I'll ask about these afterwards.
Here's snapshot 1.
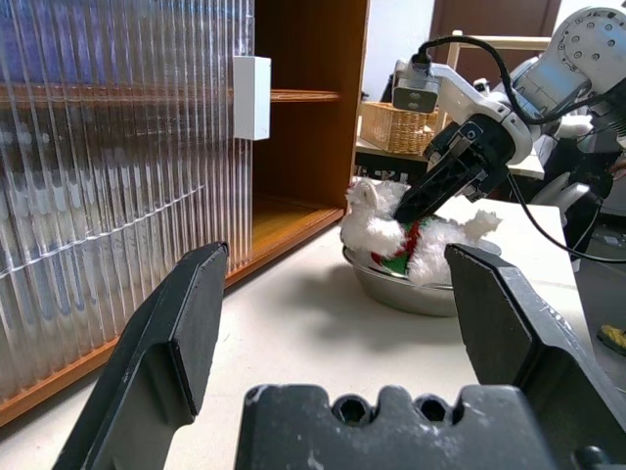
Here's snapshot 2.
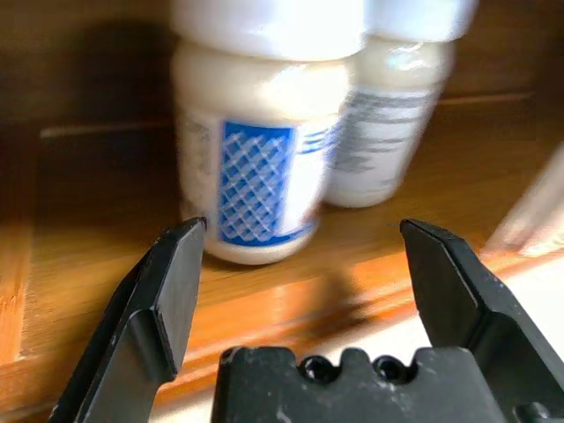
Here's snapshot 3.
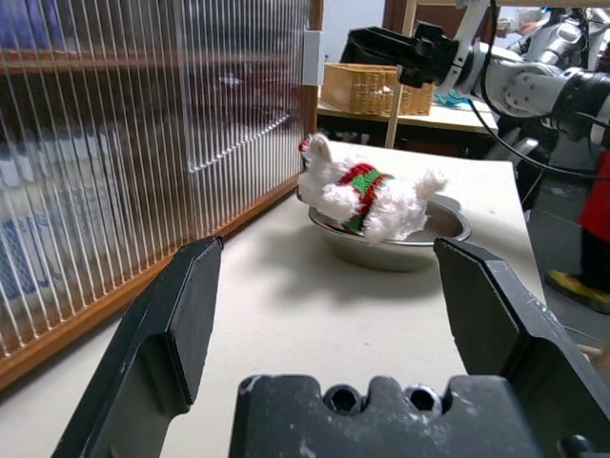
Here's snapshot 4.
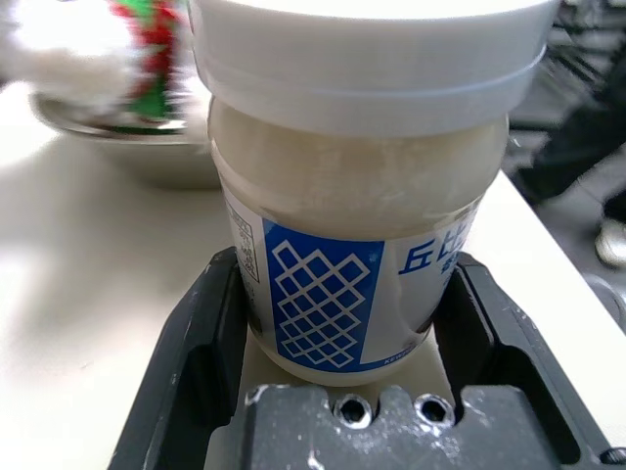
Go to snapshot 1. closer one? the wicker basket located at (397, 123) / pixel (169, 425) Pixel (169, 425)
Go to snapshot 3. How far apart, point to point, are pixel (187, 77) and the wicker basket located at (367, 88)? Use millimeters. 951 millimeters
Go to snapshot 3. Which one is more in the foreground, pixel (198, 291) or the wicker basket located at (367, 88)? Pixel (198, 291)
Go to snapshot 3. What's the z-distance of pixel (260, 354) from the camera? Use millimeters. 230 millimeters
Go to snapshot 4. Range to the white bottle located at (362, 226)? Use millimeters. 62 millimeters
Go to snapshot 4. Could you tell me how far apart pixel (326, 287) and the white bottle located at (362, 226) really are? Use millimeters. 16 millimeters
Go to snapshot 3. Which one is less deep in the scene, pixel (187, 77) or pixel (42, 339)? Pixel (42, 339)
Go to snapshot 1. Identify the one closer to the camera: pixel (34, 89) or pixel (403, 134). Pixel (34, 89)
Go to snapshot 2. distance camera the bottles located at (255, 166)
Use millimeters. 111 millimeters
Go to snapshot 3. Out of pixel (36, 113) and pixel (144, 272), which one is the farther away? Pixel (144, 272)
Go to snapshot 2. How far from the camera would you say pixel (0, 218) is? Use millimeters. 151 millimeters
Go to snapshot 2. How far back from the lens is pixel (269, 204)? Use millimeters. 121 millimeters
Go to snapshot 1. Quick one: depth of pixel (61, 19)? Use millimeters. 181 millimeters
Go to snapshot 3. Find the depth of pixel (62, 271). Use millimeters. 219 millimeters
